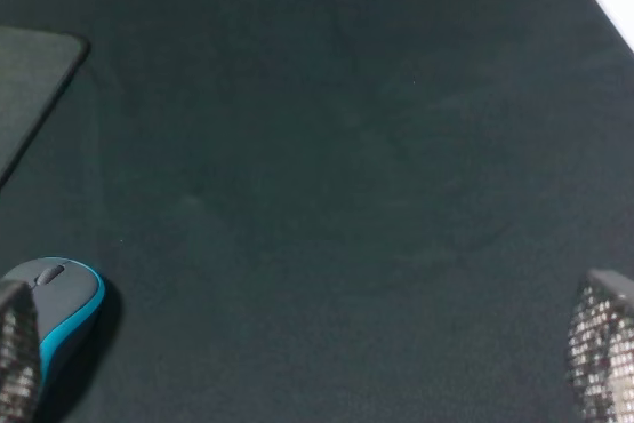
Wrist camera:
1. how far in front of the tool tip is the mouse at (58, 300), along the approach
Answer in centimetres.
21.6cm
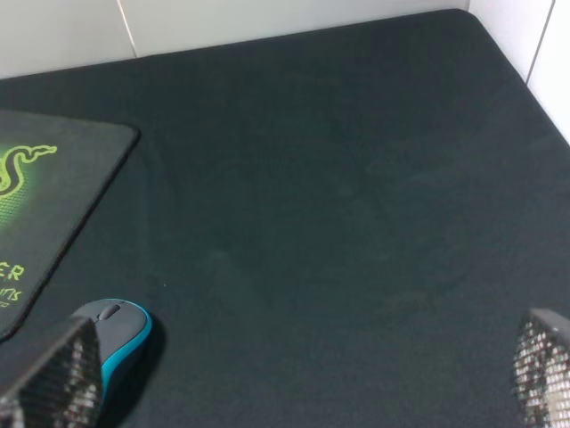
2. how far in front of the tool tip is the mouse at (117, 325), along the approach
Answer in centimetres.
22.1cm
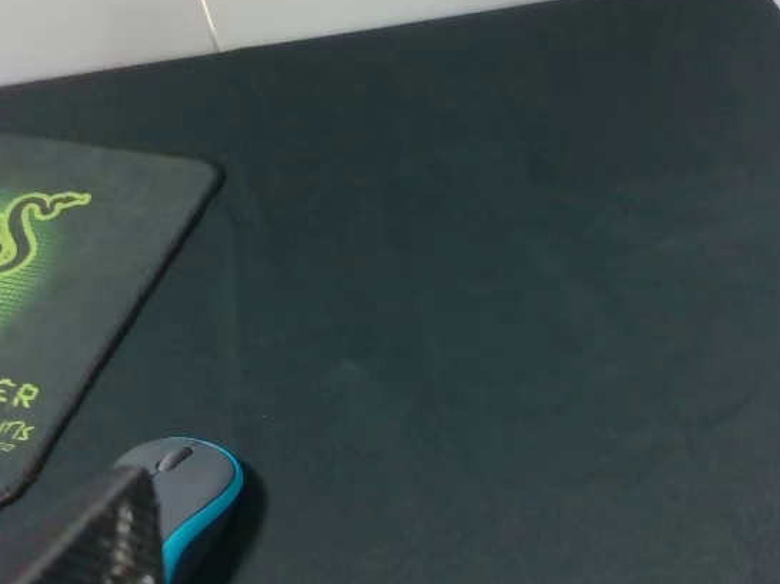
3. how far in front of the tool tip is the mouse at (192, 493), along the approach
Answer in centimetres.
21.6cm
